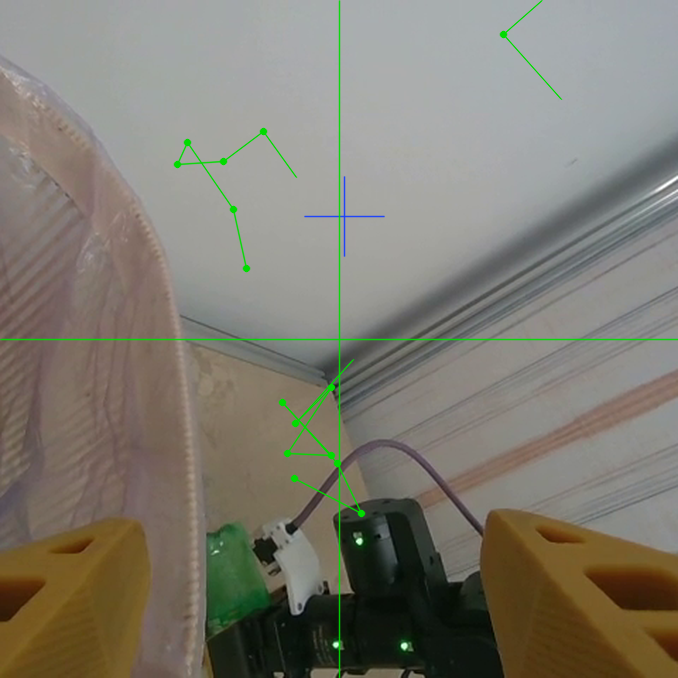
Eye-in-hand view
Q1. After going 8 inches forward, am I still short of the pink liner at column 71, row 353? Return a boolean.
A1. false

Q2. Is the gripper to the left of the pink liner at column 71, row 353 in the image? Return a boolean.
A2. false

